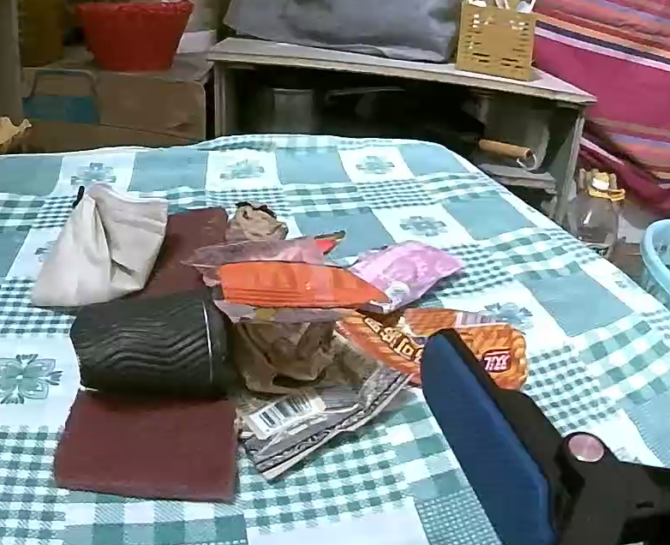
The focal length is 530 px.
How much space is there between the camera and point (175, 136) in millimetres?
835

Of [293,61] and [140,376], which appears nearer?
[140,376]

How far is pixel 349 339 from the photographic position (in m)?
0.320

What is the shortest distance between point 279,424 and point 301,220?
0.845 ft

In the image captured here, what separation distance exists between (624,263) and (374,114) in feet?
3.341

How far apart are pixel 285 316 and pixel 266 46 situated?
0.901 metres

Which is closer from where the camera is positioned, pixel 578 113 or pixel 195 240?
pixel 195 240

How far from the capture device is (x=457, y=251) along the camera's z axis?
465 millimetres

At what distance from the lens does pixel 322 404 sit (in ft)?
0.909

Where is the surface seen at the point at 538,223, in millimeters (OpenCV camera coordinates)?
(214, -43, 521)

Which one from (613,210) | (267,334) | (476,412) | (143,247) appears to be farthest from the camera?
(613,210)

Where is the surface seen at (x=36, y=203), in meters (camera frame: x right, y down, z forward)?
(-0.285, -0.062, 0.448)

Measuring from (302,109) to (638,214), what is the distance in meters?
1.254

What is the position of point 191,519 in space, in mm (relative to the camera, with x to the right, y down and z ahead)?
(-57, 114, 215)

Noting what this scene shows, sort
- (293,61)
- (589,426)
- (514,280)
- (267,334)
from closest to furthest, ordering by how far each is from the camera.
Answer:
(267,334) → (589,426) → (514,280) → (293,61)

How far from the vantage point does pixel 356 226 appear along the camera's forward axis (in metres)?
0.489

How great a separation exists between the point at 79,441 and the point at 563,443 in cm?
22.0

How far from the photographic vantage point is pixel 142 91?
81.1cm

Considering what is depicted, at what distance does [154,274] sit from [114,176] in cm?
23.7

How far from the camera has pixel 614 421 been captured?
293 mm

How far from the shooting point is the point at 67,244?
1.060 ft

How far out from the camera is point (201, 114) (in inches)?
32.16

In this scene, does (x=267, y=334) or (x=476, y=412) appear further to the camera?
(x=267, y=334)
